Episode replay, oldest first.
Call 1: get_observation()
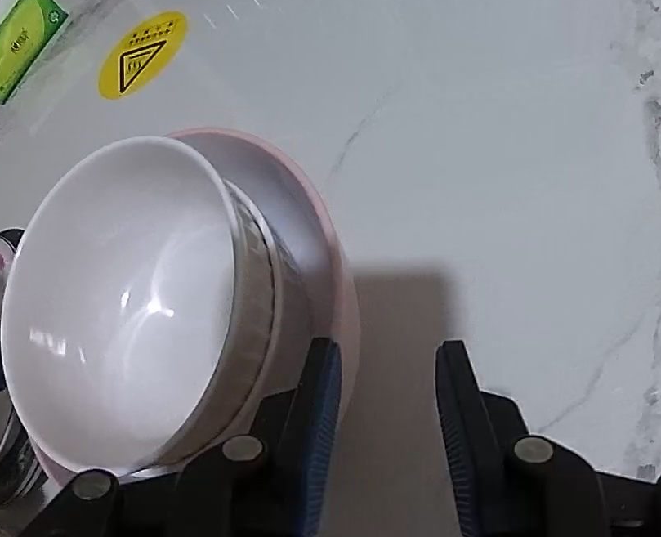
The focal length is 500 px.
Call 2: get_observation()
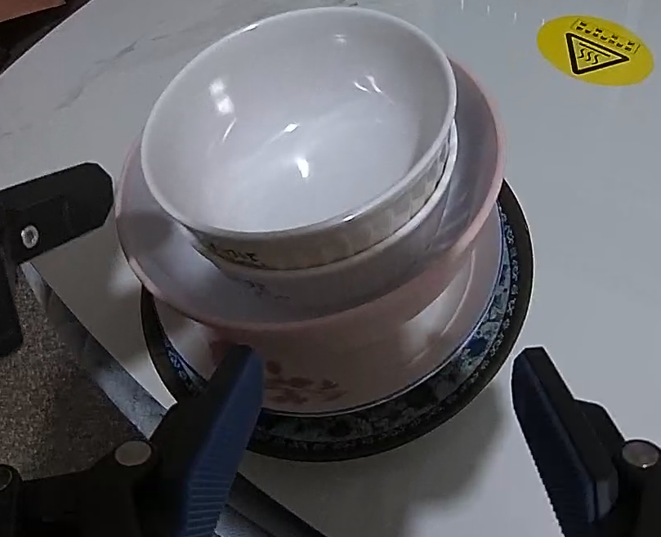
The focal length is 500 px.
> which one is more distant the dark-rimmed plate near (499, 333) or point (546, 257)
Of the two, the dark-rimmed plate near (499, 333) and point (546, 257), the farther is point (546, 257).
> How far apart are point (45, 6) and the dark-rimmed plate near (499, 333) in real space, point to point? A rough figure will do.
The estimated distance from the dark-rimmed plate near (499, 333) to point (45, 6) is 92 inches.
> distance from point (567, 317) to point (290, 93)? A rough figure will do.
distance from point (567, 317) to point (290, 93) is roughly 7 inches
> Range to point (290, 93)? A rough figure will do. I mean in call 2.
From the lens, point (290, 93) is about 8 inches away.
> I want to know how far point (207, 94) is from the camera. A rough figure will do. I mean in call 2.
Along the camera's viewing axis, point (207, 94) is 8 inches out.
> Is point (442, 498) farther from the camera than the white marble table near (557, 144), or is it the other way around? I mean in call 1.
When point (442, 498) and the white marble table near (557, 144) are compared by camera distance, the farther is the white marble table near (557, 144).
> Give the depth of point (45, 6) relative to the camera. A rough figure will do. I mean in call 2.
The camera's distance to point (45, 6) comes out to 68 inches.
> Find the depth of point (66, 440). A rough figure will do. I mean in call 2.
Point (66, 440) appears at a camera distance of 35 inches.
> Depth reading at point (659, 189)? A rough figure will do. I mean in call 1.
The estimated depth of point (659, 189) from the camera is 7 inches.
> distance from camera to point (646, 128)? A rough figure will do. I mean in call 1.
Measured from the camera, point (646, 128) is 8 inches away.
